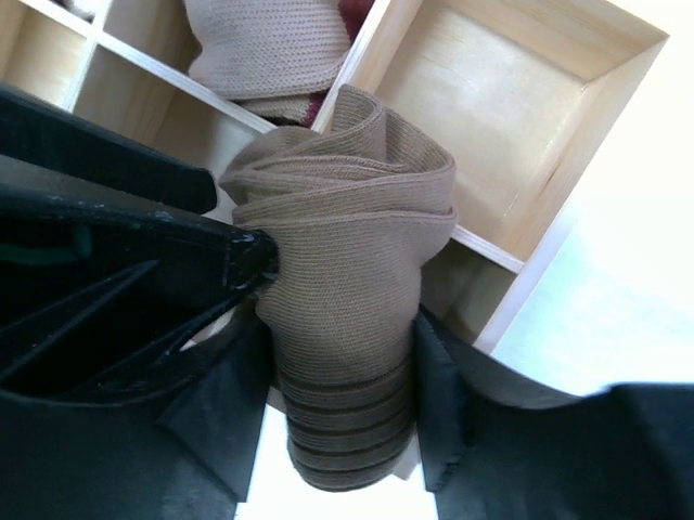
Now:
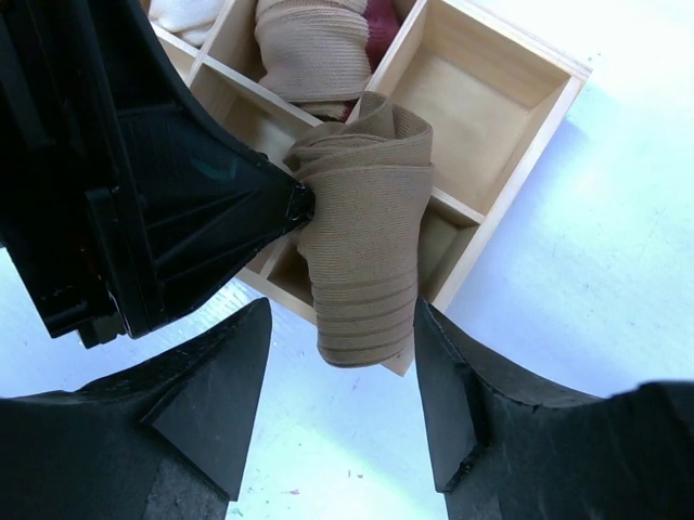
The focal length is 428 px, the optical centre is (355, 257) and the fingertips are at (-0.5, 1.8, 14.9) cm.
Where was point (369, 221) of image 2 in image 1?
[352, 298]
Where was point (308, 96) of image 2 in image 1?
[251, 91]
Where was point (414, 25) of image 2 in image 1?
out of view
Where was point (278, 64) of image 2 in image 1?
[206, 40]
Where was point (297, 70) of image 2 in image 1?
[232, 51]
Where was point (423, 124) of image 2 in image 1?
[434, 147]
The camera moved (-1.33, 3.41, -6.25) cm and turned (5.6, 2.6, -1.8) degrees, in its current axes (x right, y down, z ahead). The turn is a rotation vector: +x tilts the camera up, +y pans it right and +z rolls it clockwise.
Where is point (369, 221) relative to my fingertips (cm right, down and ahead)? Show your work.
Same point in image 1: (352, 298)
Lens distortion: small
With the camera's turn undone = (352, 298) rotated by (-5.6, -2.6, 1.8) degrees = (330, 340)
Disparity in y = 340 - 221 = 119 px
Pixels from centre = 340 - 257 = 83 px
Depth = (focal length * move down - pixels from centre * move ahead) / disparity = (428 * 3.41 - 83 * (-6.25)) / 119 = (1459.48 - (-518.75)) / 119 = 1978.23 / 119 = 16.6 cm
Right of the camera = (x - centre x) * depth / focal length = (369 - 355) * 16.6 / 428 = 0.5 cm
Down from the camera = (y - centre y) * depth / focal length = (221 - 257) * 16.6 / 428 = -1.4 cm
Offset = (right, down, depth) - fingertips = (0.5, -1.4, 16.6) - (-0.5, 1.8, 14.9) = (1.0, -3.2, 1.7) cm
Between the fingers? no
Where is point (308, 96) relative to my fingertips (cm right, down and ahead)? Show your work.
Same point in image 1: (251, 91)
Lens distortion: small
With the camera's turn undone = (251, 91) rotated by (-5.6, -2.6, 1.8) degrees = (238, 133)
Disparity in x = 238 - 308 = -70 px
Pixels from centre = 238 - 355 = -117 px
Depth = (focal length * move right - pixels from centre * move ahead) / disparity = (428 * (-1.33) - (-117) * (-6.25)) / (-70) = (-569.24 - 731.25) / (-70) = -1300.49 / (-70) = 18.6 cm
Right of the camera = (x - centre x) * depth / focal length = (308 - 355) * 18.6 / 428 = -2.0 cm
Down from the camera = (y - centre y) * depth / focal length = (96 - 257) * 18.6 / 428 = -7.0 cm
Offset = (right, down, depth) - fingertips = (-2.0, -7.0, 18.6) - (-0.5, 1.8, 14.9) = (-1.5, -8.8, 3.7) cm
Between the fingers? no
